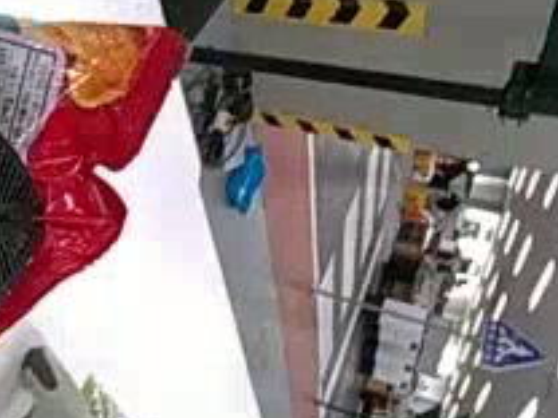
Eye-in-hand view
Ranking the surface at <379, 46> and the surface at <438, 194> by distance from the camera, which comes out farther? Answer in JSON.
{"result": "surface at <438, 194>"}
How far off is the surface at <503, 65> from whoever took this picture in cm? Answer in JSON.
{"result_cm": 229}
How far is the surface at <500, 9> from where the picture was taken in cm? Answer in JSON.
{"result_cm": 223}
